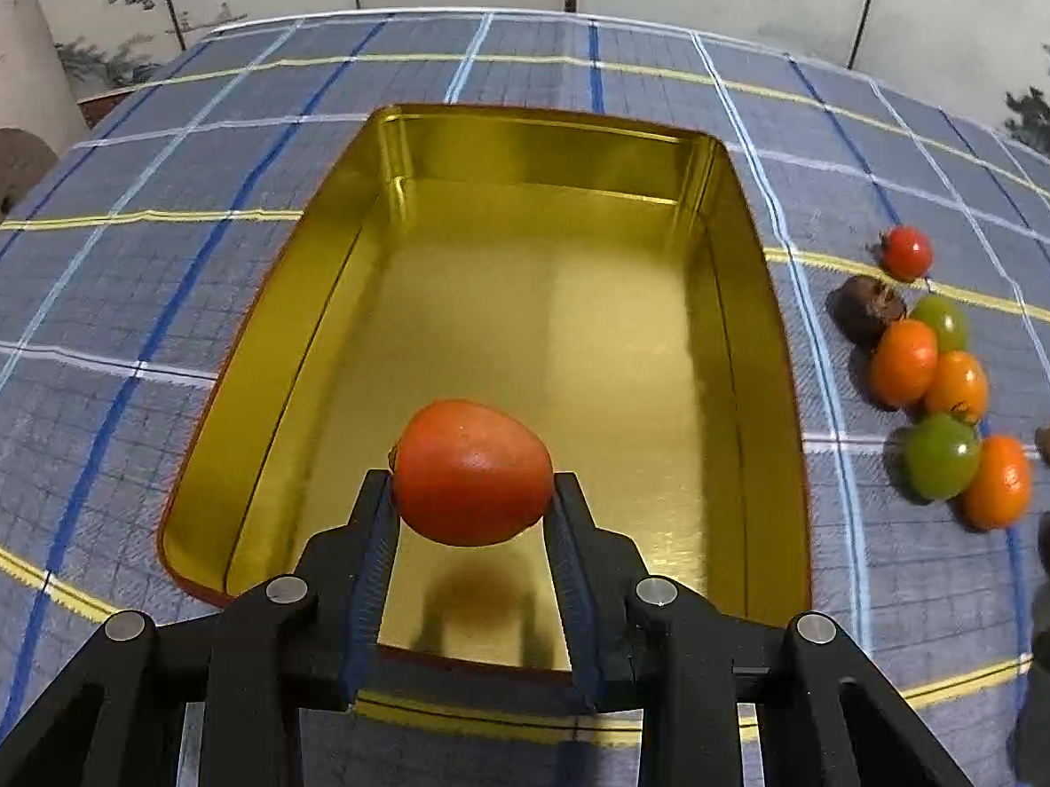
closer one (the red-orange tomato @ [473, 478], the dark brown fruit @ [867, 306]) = the red-orange tomato
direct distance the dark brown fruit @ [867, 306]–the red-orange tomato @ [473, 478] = 8in
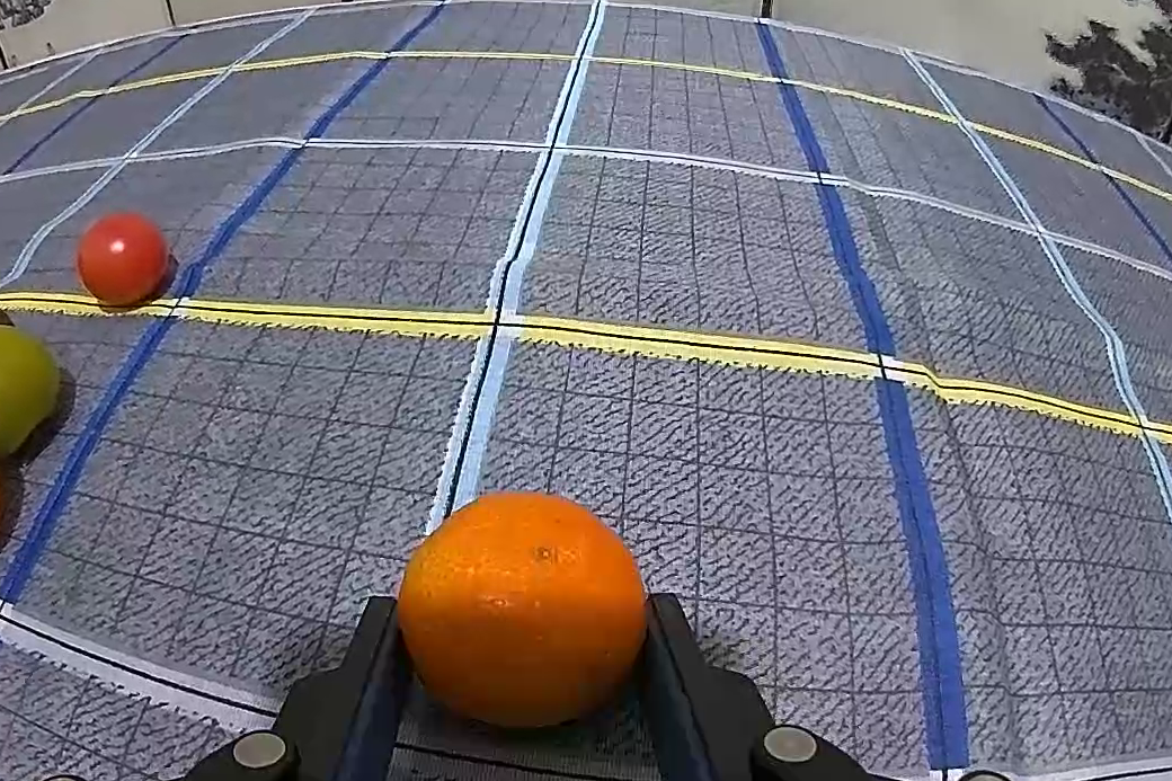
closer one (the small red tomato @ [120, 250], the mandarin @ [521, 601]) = the mandarin
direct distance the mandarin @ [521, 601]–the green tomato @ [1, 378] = 6in
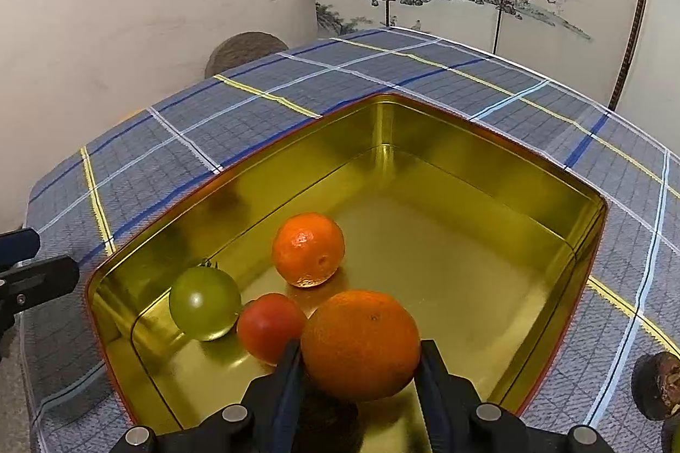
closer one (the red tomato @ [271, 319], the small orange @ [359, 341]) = the small orange
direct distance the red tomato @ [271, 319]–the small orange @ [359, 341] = 2in
